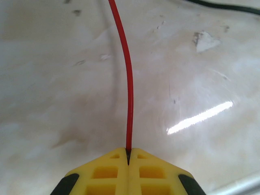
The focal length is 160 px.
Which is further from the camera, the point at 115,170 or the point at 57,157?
the point at 57,157

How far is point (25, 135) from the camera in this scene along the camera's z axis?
0.361ft

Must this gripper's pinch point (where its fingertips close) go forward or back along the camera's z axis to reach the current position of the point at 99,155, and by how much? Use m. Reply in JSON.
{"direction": "forward", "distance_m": 0.018}

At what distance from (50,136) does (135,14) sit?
0.320ft

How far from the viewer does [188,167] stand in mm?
113

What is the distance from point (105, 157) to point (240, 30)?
11.0cm

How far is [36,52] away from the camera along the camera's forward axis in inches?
3.99

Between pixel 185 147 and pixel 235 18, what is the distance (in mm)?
88

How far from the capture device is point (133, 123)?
0.108 m

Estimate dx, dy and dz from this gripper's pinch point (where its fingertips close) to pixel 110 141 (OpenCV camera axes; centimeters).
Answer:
(-1.3, -0.5, 1.6)

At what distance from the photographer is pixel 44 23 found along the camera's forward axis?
9.8 centimetres

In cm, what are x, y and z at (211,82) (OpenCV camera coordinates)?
(5.5, -1.1, 10.3)

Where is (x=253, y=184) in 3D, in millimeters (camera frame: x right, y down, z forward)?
(91, 62, 114)

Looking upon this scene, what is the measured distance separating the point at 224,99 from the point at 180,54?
4.3cm

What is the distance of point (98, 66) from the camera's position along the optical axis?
0.336 ft

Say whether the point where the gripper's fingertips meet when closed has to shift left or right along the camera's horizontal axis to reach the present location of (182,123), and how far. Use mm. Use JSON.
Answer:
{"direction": "right", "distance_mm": 37}

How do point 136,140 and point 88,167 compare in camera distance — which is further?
point 136,140

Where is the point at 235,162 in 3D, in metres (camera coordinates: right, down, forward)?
(0.077, 0.045, 0.112)

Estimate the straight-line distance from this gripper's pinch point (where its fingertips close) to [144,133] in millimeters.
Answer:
21

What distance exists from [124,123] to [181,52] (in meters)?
0.059

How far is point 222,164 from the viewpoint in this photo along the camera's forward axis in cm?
11.2

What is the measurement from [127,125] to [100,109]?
0.021 meters

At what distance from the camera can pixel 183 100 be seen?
0.105 meters

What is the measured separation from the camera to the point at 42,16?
0.321 ft
